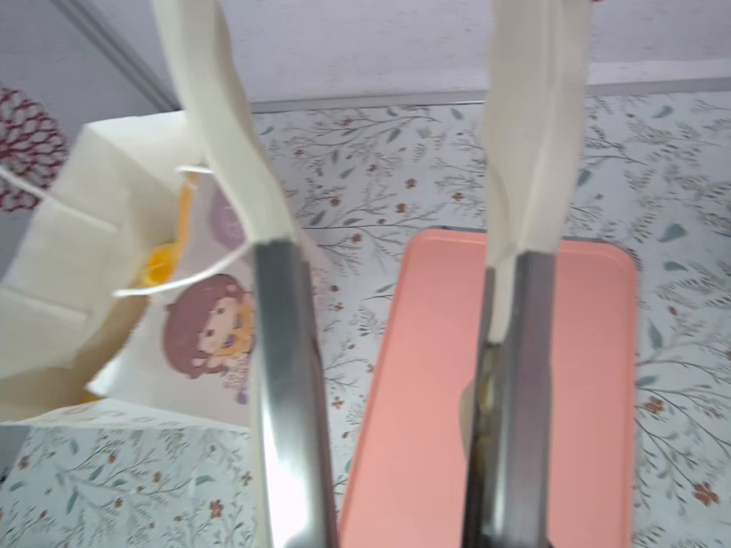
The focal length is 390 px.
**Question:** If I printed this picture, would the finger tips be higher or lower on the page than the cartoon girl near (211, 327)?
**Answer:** Lower.

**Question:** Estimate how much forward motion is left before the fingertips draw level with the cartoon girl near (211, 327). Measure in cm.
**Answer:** 18.4 centimeters.

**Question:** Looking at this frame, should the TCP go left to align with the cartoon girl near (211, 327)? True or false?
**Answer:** True.

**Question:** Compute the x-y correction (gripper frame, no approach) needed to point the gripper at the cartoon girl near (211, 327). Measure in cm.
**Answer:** 14.4 centimeters left, 7.3 centimeters down.

